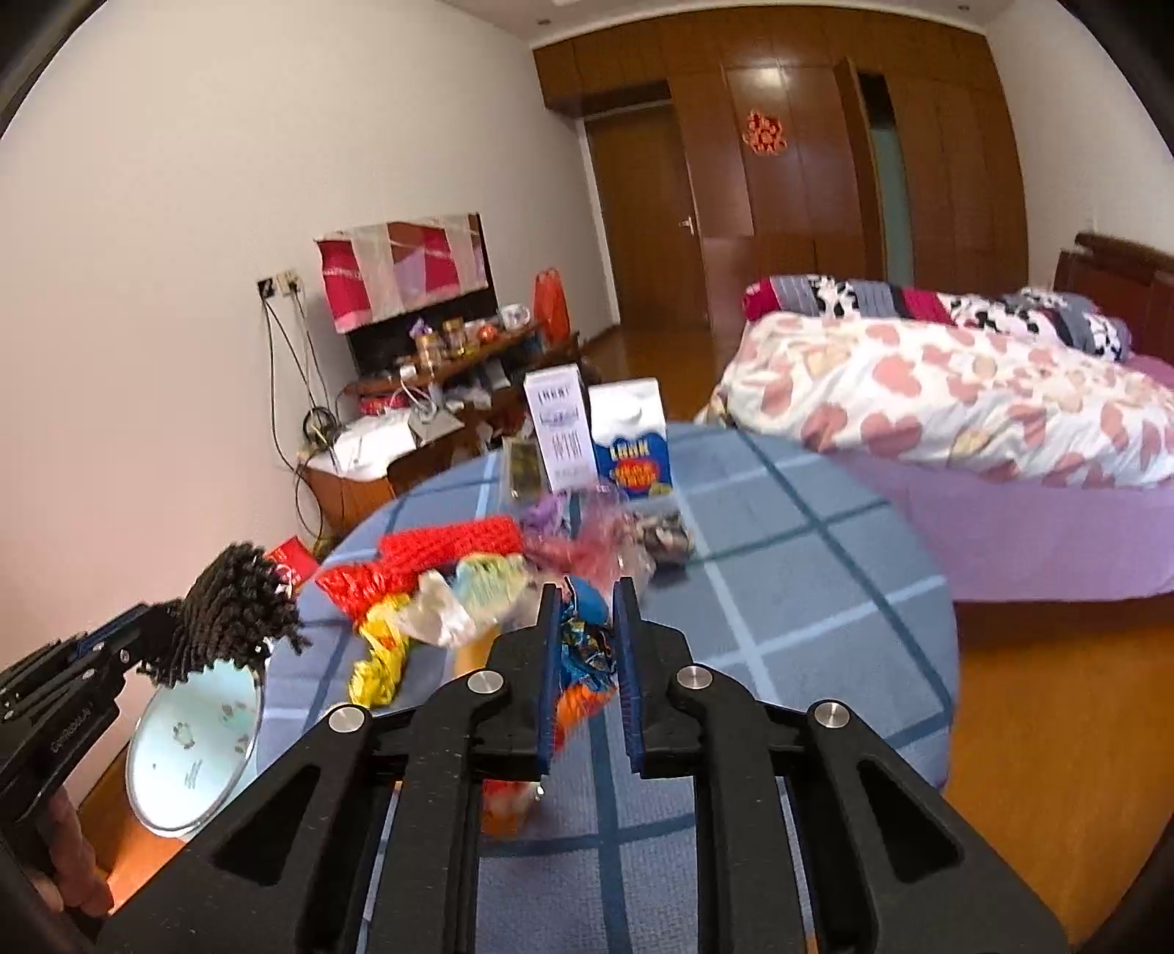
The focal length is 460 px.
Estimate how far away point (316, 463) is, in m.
1.341
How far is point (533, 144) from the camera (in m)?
2.604
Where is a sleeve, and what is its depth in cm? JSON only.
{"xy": [235, 610], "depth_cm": 12.2}
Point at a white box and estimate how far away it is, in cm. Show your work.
Position in the image: (562, 434)
Edges: (536, 437), (589, 423)
Size in pixels = √((589 - 536)² + (437 - 423)²) = 55 px
Physical size ≈ 5.6 cm
Distance from the camera = focal length · physical size / size in pixels = 460 · 5.6 / 55 = 46.8 cm
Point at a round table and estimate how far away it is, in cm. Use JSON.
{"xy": [808, 588], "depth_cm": 30.1}
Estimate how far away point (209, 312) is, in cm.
100.2
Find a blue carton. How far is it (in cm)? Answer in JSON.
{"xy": [632, 448], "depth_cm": 44.2}
